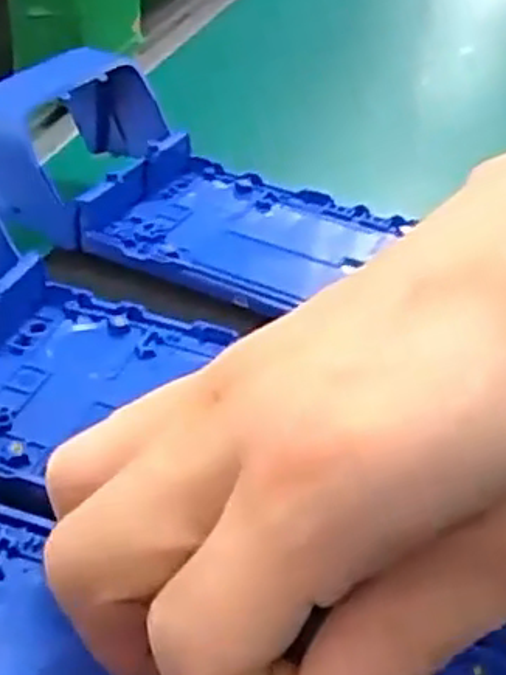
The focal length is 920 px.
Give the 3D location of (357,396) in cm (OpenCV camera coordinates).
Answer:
(1.8, 1.0, 16.1)

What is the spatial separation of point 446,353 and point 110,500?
0.228 ft

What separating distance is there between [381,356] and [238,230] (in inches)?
7.42

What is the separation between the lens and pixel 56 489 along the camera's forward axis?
193 millimetres

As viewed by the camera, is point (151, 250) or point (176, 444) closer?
point (176, 444)

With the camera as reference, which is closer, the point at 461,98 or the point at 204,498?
the point at 204,498

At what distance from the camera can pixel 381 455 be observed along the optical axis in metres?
0.15

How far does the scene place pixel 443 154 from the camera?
109.0 cm

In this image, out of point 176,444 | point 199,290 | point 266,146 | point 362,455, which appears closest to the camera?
point 362,455

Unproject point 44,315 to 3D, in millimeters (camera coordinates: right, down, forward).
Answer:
(-67, -7, 293)

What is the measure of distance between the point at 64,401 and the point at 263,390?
10.2 cm

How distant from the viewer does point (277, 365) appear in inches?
6.98

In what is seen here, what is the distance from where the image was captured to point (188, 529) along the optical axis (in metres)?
0.17

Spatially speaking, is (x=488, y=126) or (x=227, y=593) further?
(x=488, y=126)

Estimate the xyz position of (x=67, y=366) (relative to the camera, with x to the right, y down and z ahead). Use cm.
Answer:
(-5.5, 0.8, 27.3)

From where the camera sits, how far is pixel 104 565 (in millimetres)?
176

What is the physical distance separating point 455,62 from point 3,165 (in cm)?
82.5

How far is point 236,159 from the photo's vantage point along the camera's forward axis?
0.90 meters

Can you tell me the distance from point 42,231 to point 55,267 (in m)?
0.02

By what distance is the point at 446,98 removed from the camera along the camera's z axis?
1059mm

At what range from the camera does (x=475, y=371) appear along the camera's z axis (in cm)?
16.5

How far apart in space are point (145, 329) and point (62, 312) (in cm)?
2.8

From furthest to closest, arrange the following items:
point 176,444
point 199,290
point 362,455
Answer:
point 199,290 → point 176,444 → point 362,455
